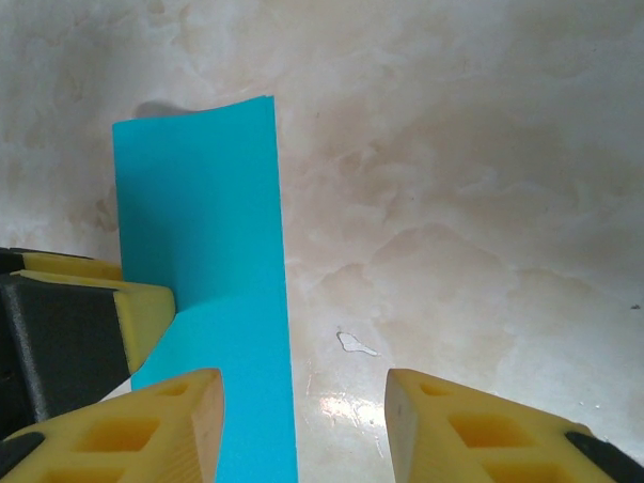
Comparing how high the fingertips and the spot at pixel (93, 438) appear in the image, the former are higher.
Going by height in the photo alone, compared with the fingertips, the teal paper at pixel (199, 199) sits higher.
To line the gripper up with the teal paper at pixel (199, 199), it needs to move 4.9 cm left.
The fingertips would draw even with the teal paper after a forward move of 11.6 cm.
